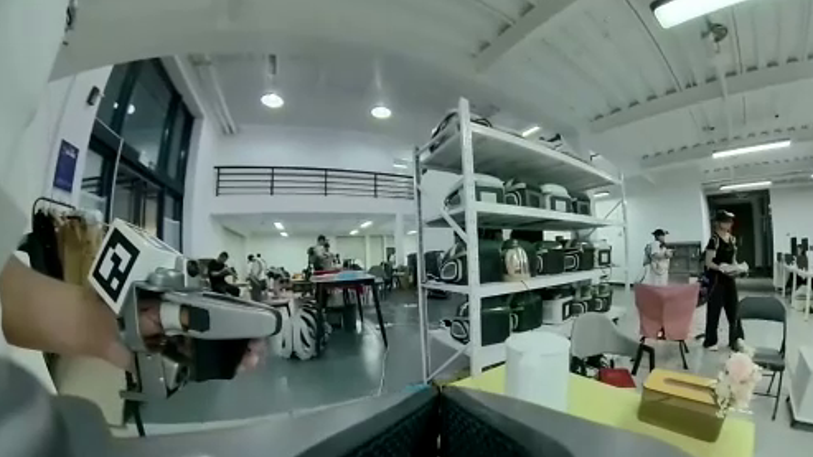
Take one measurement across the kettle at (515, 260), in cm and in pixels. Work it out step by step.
Actual span ≈ 23.6 cm
Endpoints: (514, 239), (517, 279)
Apparent span = sqrt((517 - 514)^2 + (279 - 239)^2) = 40 px
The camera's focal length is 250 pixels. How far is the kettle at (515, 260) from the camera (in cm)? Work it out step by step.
Distance = focal length * actual span / apparent span = 250 * 23.6 / 40 = 147.5 cm
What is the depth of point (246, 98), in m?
4.34
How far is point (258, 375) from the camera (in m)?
1.77
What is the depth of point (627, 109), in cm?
231.9
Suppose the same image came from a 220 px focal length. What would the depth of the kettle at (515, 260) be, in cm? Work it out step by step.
Distance = focal length * actual span / apparent span = 220 * 23.6 / 40 = 129.8 cm
